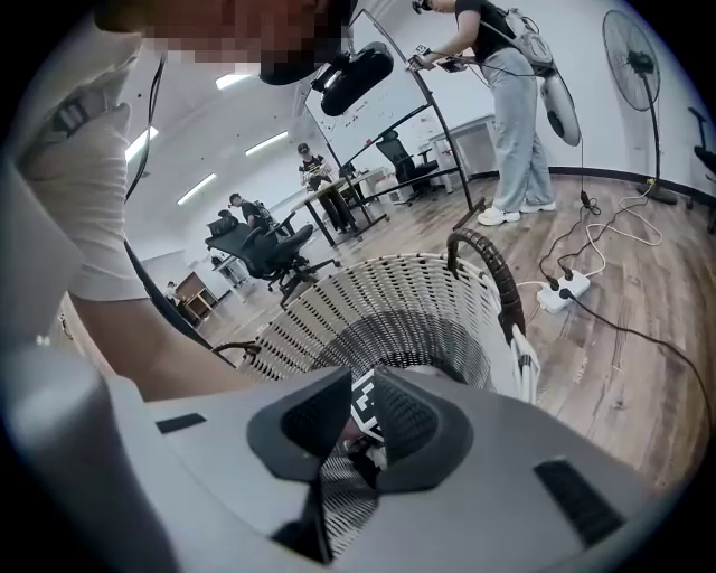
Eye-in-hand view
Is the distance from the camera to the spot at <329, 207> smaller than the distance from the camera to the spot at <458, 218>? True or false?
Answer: false
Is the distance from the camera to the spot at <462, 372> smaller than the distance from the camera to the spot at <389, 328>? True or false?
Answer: true
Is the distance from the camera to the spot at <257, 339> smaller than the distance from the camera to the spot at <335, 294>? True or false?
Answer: true
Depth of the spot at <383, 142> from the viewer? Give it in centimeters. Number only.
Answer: 191.6
